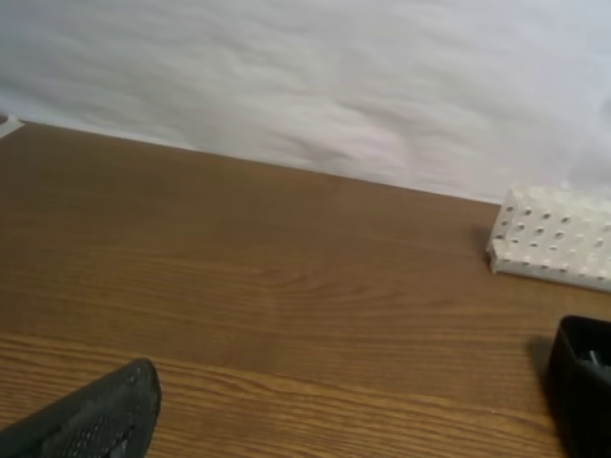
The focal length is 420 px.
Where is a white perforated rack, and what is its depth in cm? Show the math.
Location: (571, 238)
Endpoints: (576, 284), (592, 197)
Size in pixels = sqrt((592 - 576)^2 + (284 - 197)^2) = 88 px
True size ≈ 10.2 cm
Depth = focal length * true size / size in pixels = 420 * 10.2 / 88 = 48.7 cm
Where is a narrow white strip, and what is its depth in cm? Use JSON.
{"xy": [3, 129], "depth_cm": 59.9}
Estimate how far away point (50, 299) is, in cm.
33.7
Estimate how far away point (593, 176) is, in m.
0.619
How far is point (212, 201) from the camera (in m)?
0.514
